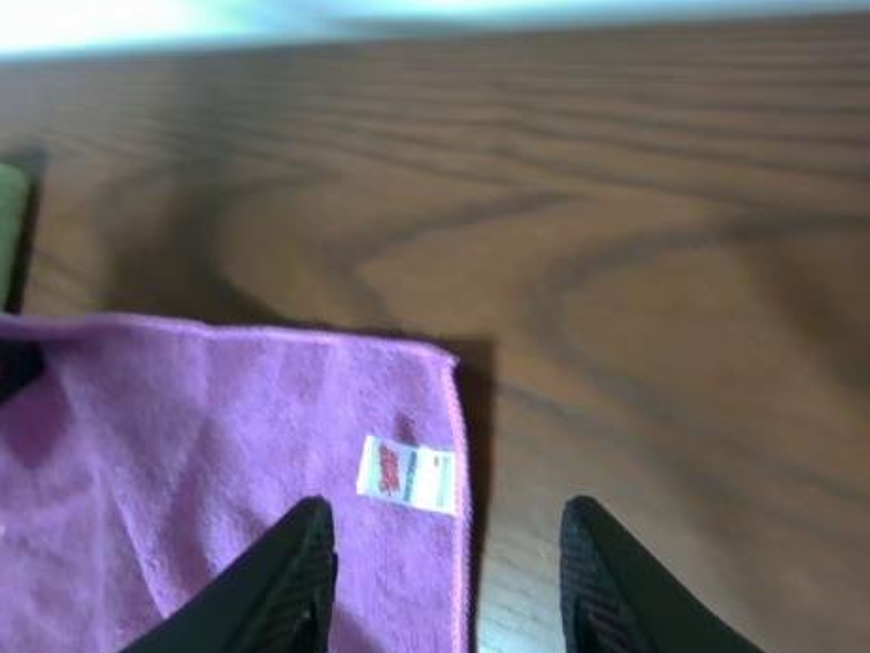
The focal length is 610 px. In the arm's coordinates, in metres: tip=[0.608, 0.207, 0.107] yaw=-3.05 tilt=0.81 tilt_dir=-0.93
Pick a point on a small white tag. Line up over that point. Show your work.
Small white tag: pixel (406, 474)
Going straight down, the gripper lands at: (613, 509)
Gap right in the image ≈ -0.074 m
Gap up in the image ≈ 0.010 m
Image right, in the arm's axes = (cos(yaw), sin(yaw)) = (cos(-3.05), sin(-3.05)) = (-0.996, -0.091)
Image up, in the arm's axes = (-sin(yaw), cos(yaw)) = (0.091, -0.996)
Move = gap right × image right + gap up × image up = -0.074 × (-0.996, -0.091) + 0.010 × (0.091, -0.996) = (0.075, -0.003) m
Target = tip + move = (0.608, 0.207) + (0.075, -0.003) = (0.683, 0.204) m
Distance to move = √(0.075² + (-0.003)²) = 0.075 m
Lined up before the move (within 0.02 m)? 0.075 ≥ 0.02, so no
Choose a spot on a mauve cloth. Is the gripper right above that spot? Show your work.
Mauve cloth: pixel (189, 423)
Going straight down, the gripper lands at: (613, 509)
Gap right in the image ≈ -0.189 m
Gap up in the image ≈ 0.030 m
Image right, in the arm's axes = (cos(yaw), sin(yaw)) = (cos(-3.05), sin(-3.05)) = (-0.996, -0.091)
Image up, in the arm's axes = (-sin(yaw), cos(yaw)) = (0.091, -0.996)
Move = gap right × image right + gap up × image up = -0.189 × (-0.996, -0.091) + 0.030 × (0.091, -0.996) = (0.191, -0.013) m
Target = tip + move = (0.608, 0.207) + (0.191, -0.013) = (0.799, 0.194) m
Distance to move = √(0.191² + (-0.013)²) = 0.191 m
Lined up (within 0.02 m)? 0.191 ≥ 0.02, so no
